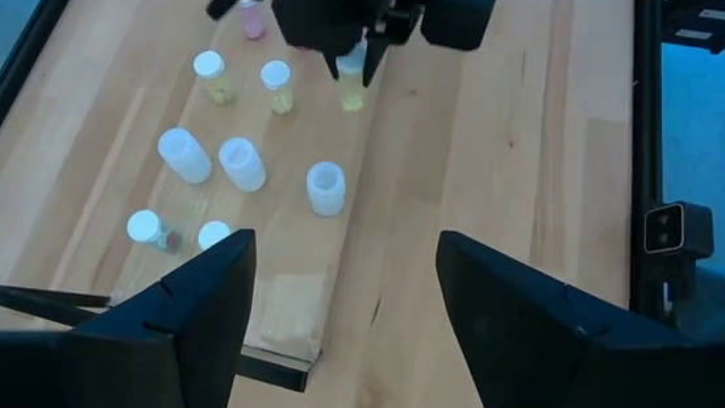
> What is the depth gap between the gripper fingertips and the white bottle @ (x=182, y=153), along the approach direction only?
Around 26.0 centimeters.
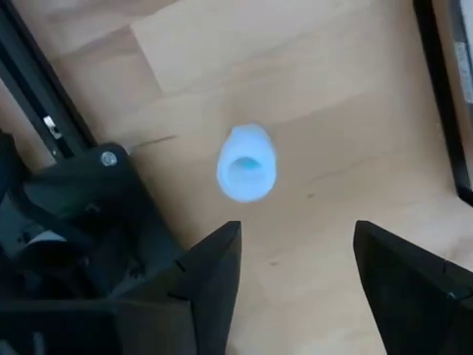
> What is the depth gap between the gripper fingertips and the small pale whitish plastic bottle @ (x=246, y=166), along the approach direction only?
Around 6.3 centimeters.
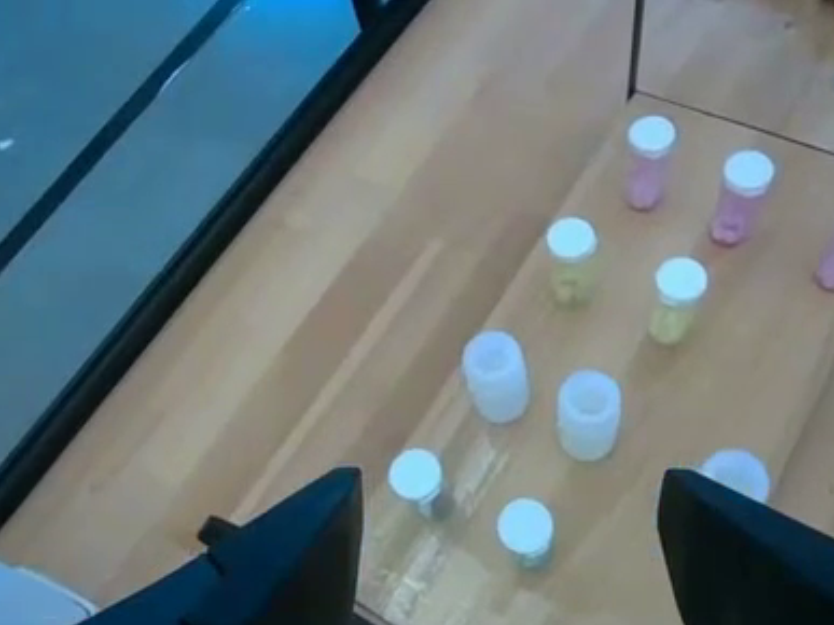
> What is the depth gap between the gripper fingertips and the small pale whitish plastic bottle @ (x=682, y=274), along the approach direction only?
Around 27.8 centimeters.
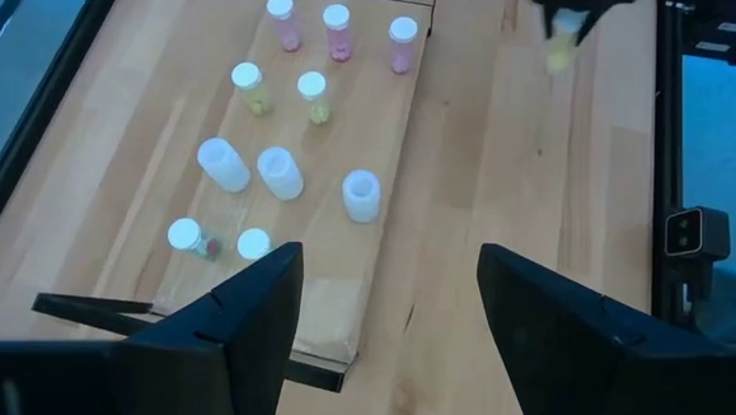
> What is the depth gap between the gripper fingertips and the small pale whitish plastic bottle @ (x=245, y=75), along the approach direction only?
Around 31.1 centimeters.
